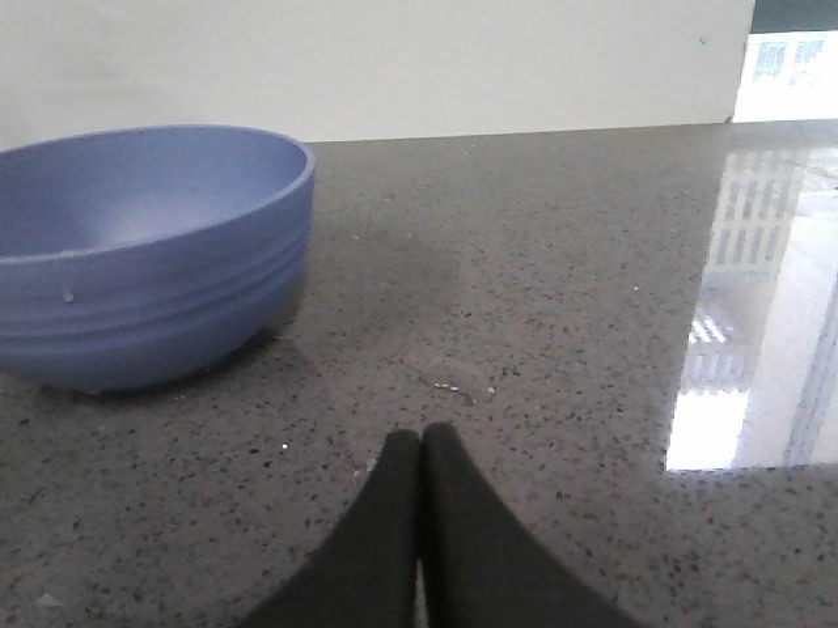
How far is the periwinkle ribbed bowl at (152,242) from me, looking through this camera? Round it. The camera is 18 cm from the periwinkle ribbed bowl.
Work out how much the end effector should move sideways and vertically to point at the periwinkle ribbed bowl. Round it. Shift it 8 cm to the left and 2 cm up.
